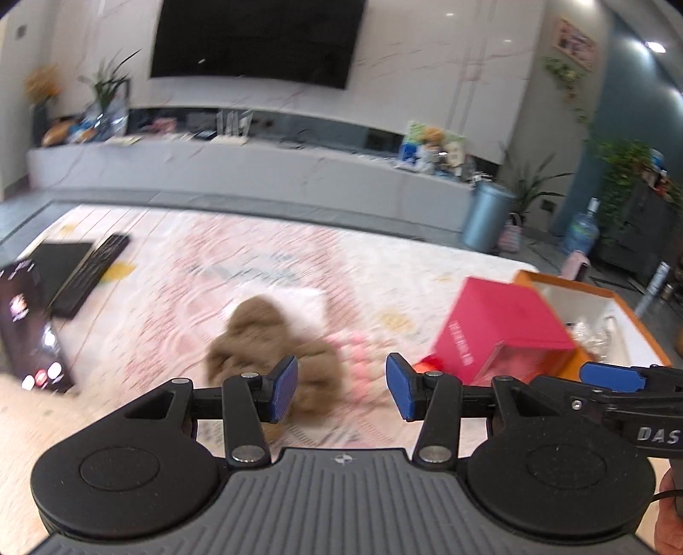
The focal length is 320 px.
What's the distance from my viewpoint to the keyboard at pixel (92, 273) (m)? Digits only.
0.37
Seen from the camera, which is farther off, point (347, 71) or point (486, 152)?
point (486, 152)
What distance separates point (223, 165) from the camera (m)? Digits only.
1.60
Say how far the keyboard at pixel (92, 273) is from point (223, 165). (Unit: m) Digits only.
1.42
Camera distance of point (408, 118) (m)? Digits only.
1.76
